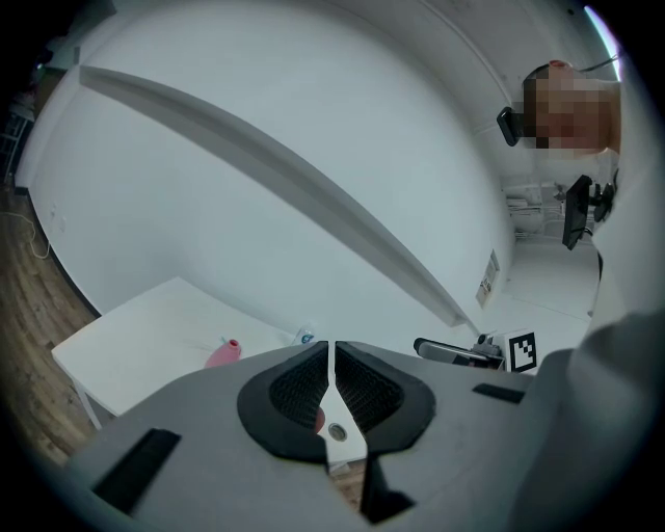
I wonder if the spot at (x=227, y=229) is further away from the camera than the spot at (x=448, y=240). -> no
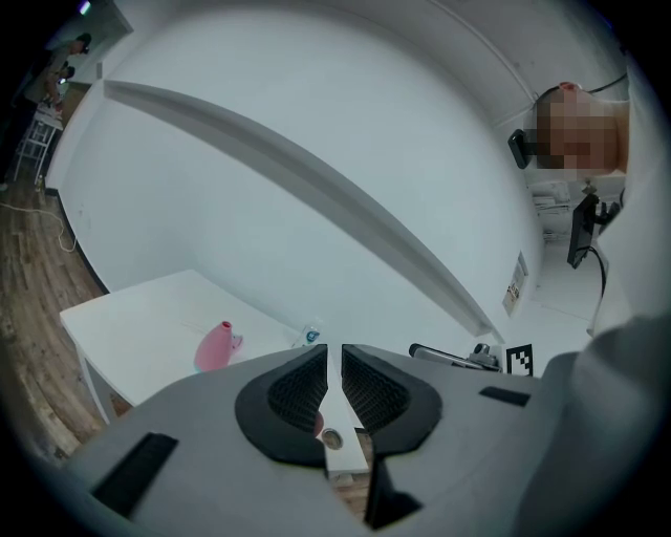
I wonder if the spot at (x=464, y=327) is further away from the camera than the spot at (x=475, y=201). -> yes
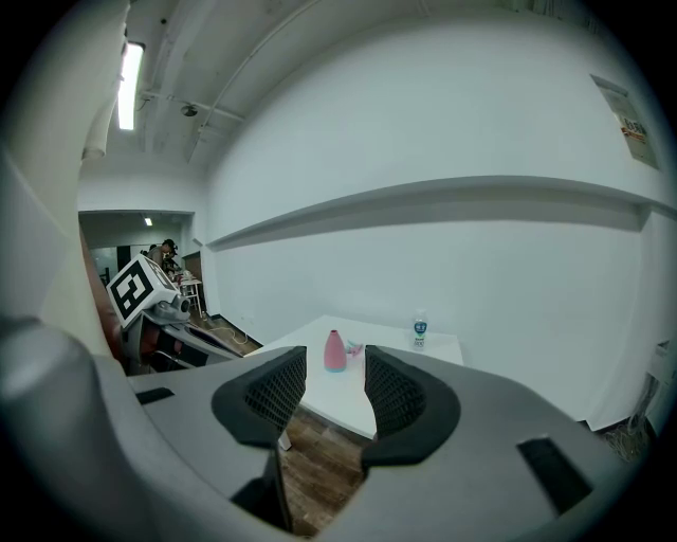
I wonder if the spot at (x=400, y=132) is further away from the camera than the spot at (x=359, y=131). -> no
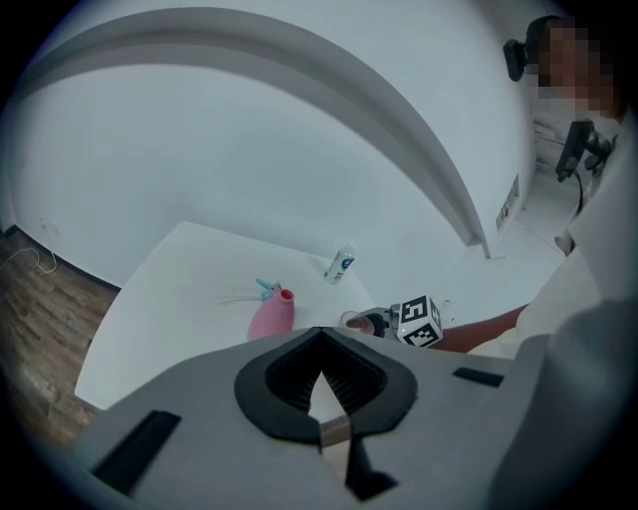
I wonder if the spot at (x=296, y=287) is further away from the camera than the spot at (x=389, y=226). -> no
